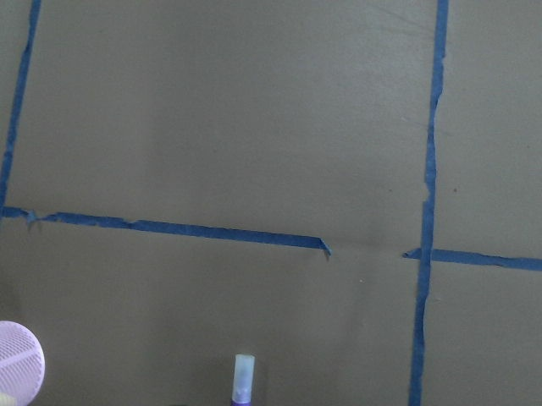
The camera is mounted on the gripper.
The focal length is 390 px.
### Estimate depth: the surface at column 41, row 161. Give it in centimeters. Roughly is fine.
37 cm

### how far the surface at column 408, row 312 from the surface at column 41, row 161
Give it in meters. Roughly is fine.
0.36 m

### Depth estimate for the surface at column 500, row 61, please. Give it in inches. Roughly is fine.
14 in

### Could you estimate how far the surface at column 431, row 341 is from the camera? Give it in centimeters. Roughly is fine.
33 cm

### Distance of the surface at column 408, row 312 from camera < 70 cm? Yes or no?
yes

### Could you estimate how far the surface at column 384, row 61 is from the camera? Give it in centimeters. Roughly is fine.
36 cm

